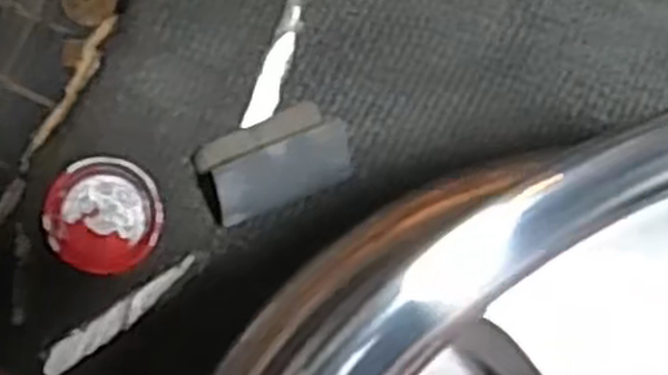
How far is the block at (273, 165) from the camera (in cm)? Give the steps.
Opposite edges: (213, 189), (348, 131)
Physical span ~ 5.9 cm
Apparent span = sqrt((348 - 213)**2 + (189 - 131)**2) = 147 px
Focal length ~ 950 px
Distance from the camera = focal length * physical span / apparent span = 950 * 5.9 / 147 = 38.1 cm
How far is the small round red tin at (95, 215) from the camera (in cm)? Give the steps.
Opposite edges: (40, 215), (164, 215)
Physical span ~ 5.0 cm
Apparent span = 164 - 40 = 124 px
Distance from the camera = focal length * physical span / apparent span = 950 * 5.0 / 124 = 38.3 cm
